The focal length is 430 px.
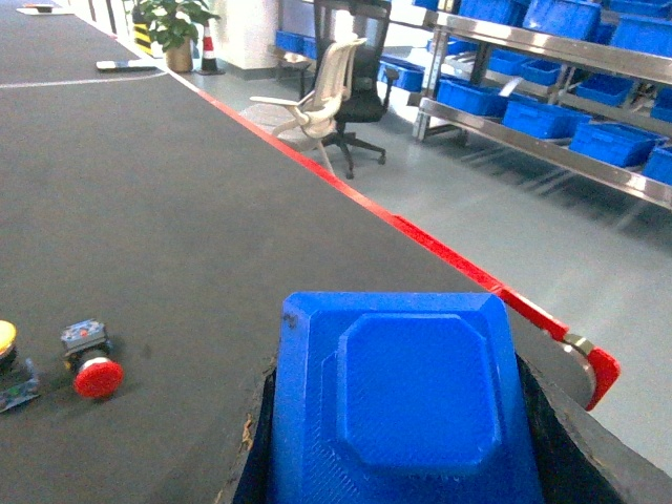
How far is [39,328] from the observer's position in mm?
448

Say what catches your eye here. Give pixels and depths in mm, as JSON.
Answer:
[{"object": "red pushbutton", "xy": [93, 369], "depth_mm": 372}]

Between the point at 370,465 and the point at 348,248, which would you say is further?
the point at 348,248

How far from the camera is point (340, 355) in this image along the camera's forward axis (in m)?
0.078

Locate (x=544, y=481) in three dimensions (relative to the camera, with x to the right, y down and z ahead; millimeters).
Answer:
(35, 39, 75)

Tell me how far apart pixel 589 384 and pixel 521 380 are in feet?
1.665

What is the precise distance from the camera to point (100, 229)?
0.619 m

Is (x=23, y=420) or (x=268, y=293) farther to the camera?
(x=268, y=293)

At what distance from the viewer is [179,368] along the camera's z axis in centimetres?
42.8

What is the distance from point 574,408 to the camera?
0.244ft

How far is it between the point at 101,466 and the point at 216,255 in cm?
30.8

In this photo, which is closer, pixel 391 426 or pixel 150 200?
pixel 391 426

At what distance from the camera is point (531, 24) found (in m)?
2.380

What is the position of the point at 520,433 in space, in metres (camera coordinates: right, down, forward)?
(0.031, 0.031, 0.075)

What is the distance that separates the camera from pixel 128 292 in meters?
0.513

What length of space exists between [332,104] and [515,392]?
194.3cm

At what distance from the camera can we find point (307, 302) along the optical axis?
0.085 m

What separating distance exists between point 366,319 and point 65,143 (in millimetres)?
985
